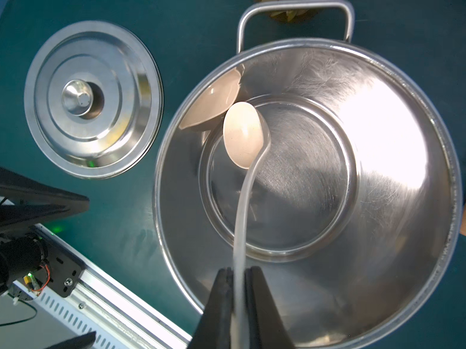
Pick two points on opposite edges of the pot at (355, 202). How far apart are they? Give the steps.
True span ≈ 26.0 cm
Opposite edges: (187, 97), (443, 273)
Span in the image = sqrt((443 - 187)^2 + (273 - 97)^2) = 311 px
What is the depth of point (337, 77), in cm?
21.3
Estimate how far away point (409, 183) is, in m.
0.211
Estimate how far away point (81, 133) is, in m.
0.352
